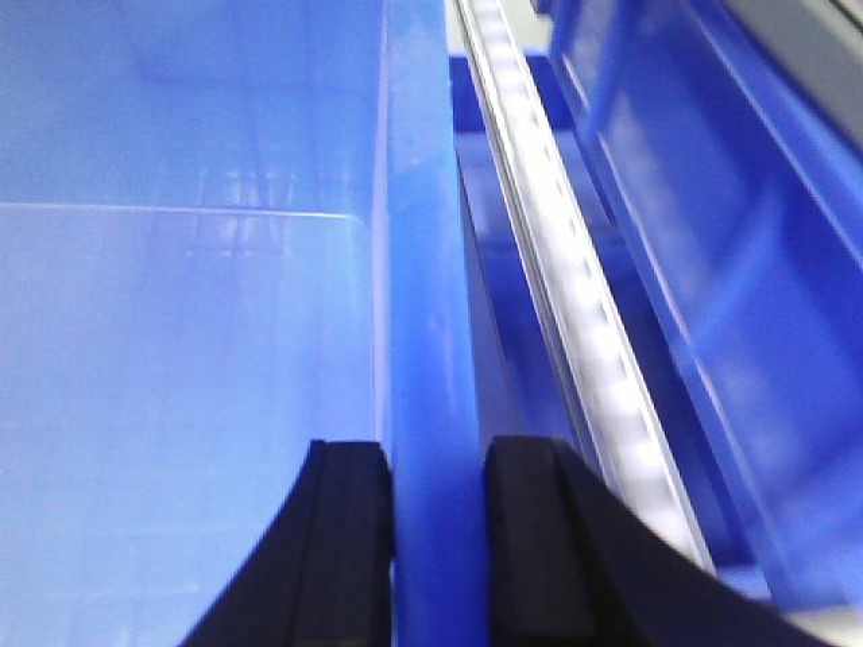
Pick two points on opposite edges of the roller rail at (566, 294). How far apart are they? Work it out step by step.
Real size ≈ 4.9 cm
Endpoints: (534, 306), (605, 280)
Size in the image = √((605 − 534)² + (306 − 280)²) = 76 px
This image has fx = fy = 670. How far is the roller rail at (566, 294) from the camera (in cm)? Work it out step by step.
Depth = focal length × real size / size in the image = 670 × 4.9 / 76 = 43.2 cm
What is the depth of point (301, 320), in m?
0.30
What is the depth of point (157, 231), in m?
0.32
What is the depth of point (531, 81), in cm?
55.7
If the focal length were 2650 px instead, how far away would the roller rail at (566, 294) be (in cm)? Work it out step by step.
Depth = focal length × real size / size in the image = 2650 × 4.9 / 76 = 170.9 cm
